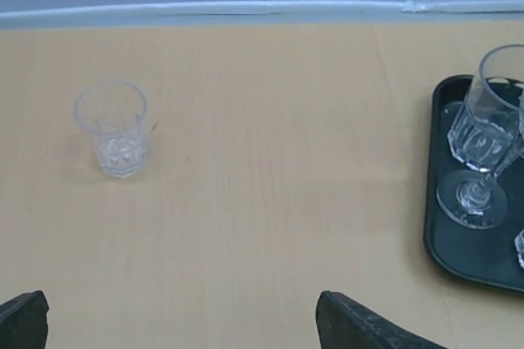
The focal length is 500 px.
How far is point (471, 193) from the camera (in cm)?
45.9
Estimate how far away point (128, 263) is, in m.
0.438
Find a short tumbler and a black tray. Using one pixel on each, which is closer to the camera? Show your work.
Short tumbler: at (112, 107), depth ≈ 49.3 cm
Black tray: at (481, 255), depth ≈ 43.4 cm
Depths: 43.4 < 49.3
Closer to the camera: black tray
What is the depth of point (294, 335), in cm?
40.4
